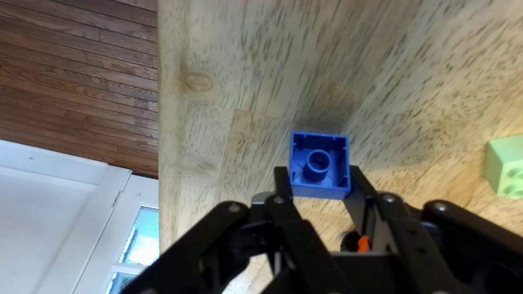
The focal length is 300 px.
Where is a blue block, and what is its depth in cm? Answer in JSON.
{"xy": [320, 165], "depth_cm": 16.1}
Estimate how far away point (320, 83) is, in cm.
15.4
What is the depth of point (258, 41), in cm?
13.9
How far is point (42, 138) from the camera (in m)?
1.65
